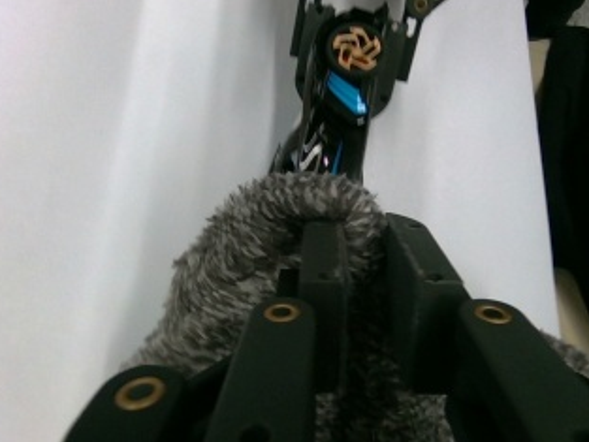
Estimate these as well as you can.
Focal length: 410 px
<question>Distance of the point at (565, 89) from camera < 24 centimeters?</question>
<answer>No.</answer>
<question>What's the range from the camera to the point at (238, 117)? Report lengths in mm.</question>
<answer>Roughly 208 millimeters from the viewpoint.</answer>
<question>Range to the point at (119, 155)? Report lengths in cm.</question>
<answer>Approximately 20.5 centimeters.</answer>
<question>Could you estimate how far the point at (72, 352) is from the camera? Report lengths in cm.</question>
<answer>It's roughly 18.7 centimeters from the lens.</answer>
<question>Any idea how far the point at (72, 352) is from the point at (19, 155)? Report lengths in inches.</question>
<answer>Approximately 3.9 inches.</answer>
